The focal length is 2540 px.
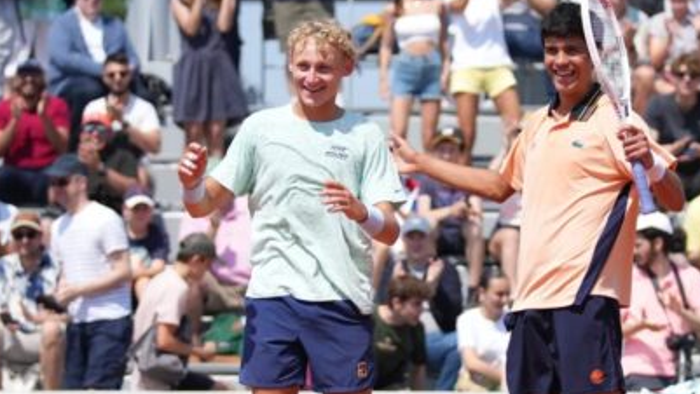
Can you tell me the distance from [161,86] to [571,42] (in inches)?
429

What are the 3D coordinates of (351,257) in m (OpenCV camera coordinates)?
(0.01, 0.21, 9.04)

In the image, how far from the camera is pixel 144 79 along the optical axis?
19.4 m

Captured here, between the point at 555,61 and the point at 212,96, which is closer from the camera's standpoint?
the point at 555,61

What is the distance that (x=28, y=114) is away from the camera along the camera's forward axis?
17.1 metres

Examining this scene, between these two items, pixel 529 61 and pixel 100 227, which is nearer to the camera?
pixel 100 227

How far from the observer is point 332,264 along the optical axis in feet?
29.4

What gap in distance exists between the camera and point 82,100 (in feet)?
58.7

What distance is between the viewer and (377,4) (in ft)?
74.4

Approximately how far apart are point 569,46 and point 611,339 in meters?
1.04

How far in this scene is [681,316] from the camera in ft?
49.1

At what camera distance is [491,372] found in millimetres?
14828

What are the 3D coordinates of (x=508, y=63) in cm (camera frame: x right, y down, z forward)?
(111, -93, 1771)

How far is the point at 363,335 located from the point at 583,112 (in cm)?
111

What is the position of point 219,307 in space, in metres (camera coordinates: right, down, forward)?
(-0.82, 0.69, 15.90)

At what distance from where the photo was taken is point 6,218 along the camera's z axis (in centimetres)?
1675

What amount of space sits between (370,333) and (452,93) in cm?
855

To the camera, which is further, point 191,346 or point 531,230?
point 191,346

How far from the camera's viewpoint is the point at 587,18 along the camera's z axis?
8.70 m

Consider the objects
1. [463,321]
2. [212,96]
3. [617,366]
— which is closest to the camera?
[617,366]

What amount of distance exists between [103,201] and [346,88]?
443cm

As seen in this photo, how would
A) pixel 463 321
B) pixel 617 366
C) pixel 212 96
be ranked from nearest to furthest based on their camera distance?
pixel 617 366
pixel 463 321
pixel 212 96

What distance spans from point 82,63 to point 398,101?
7.34ft
